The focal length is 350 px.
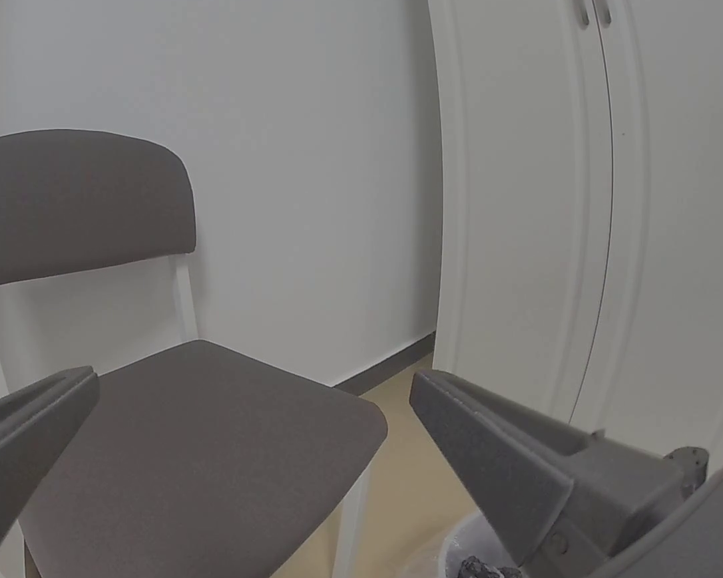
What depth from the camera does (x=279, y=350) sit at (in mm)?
888

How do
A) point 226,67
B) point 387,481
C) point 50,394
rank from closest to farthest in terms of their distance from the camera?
point 50,394, point 226,67, point 387,481

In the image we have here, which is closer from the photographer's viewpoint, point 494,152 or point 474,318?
point 494,152

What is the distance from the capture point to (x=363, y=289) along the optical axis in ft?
3.500

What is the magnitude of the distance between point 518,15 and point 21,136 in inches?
37.64

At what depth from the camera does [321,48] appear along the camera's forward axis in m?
0.750

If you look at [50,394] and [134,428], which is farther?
[134,428]

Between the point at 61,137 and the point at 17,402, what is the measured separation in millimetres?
465

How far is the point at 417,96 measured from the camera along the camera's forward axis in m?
1.073

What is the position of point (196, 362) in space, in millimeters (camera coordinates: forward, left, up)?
(497, 246, -124)

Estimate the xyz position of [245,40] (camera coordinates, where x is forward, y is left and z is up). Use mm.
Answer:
(595, 227, 540)

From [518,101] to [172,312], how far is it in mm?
871

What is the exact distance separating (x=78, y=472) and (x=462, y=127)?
0.947 meters

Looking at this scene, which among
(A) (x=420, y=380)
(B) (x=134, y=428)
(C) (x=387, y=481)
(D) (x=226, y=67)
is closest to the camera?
(A) (x=420, y=380)

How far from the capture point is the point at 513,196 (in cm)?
76.9

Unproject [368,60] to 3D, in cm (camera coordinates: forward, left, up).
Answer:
(87.8, -5.6, 65.0)

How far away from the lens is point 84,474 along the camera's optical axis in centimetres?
26.0

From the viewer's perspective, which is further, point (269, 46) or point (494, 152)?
point (494, 152)

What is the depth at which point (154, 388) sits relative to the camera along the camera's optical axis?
419 millimetres

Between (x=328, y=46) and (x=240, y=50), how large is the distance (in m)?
0.277

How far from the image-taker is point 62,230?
33.1cm

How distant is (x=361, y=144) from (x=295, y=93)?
0.259m

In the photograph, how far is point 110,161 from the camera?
0.379m
